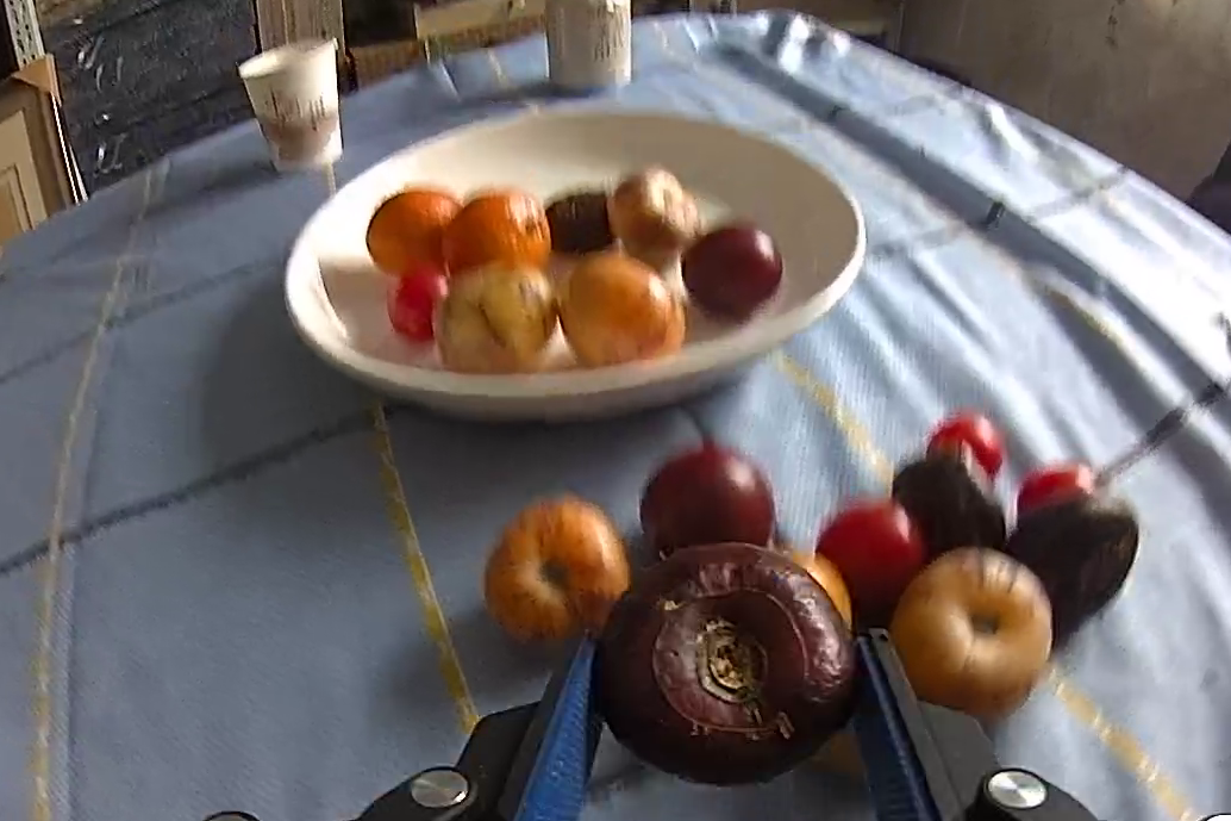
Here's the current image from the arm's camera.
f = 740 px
3D distance between the white plate at pixel [745, 178] and the paper cup at pixel [289, 80] - 310mm
the dark purple fruit at pixel [725, 655] measured width - 40mm
more distant: the dark purple fruit at pixel [725, 655] or the white plate at pixel [745, 178] - The white plate
